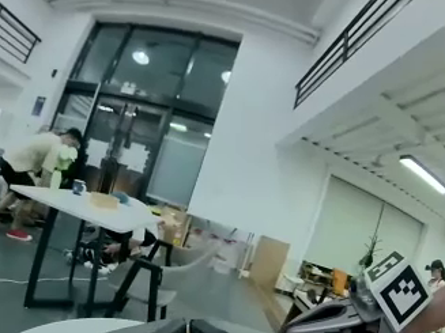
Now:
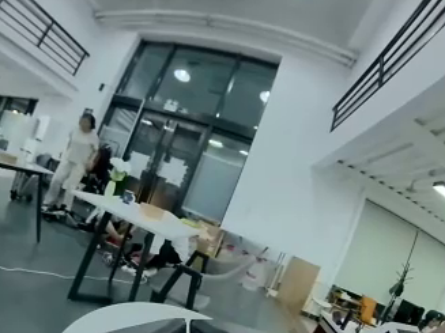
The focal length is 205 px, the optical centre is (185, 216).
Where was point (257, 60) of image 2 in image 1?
[218, 39]
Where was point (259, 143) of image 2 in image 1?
[221, 123]
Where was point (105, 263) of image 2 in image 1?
[65, 261]
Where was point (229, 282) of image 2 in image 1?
[194, 271]
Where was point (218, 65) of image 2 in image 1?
[177, 45]
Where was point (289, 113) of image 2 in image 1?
[251, 92]
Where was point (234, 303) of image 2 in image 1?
[205, 291]
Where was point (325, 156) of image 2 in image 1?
[289, 134]
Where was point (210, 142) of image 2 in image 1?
[171, 124]
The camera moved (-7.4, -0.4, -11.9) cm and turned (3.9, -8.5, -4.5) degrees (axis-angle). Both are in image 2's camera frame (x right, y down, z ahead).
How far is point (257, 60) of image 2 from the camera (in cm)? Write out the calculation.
In image 1: (218, 39)
Lens distortion: too large to triangulate
Depth by eye ~ 392.1 cm
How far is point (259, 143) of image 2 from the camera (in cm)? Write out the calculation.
In image 1: (221, 123)
Lens distortion: too large to triangulate
Depth by eye ~ 361.0 cm
